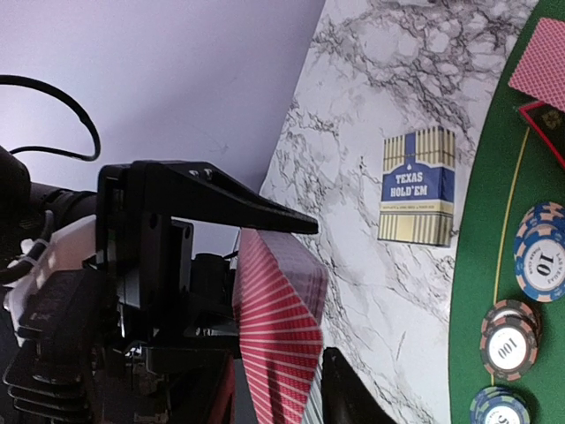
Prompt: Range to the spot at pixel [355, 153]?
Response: 328 mm

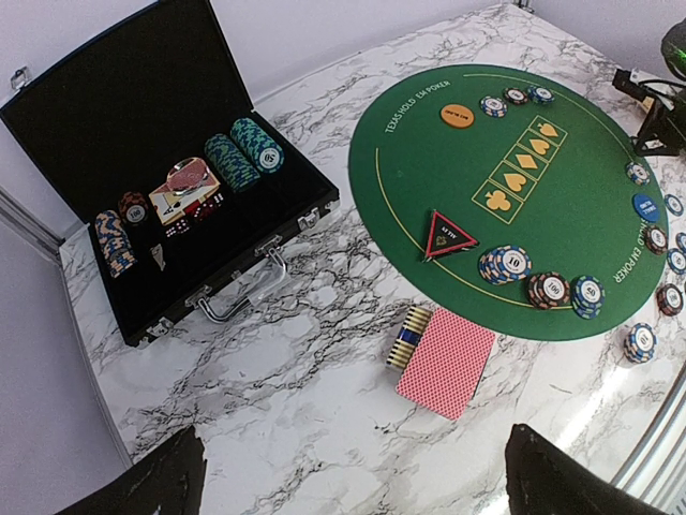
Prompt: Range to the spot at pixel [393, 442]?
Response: 311 mm

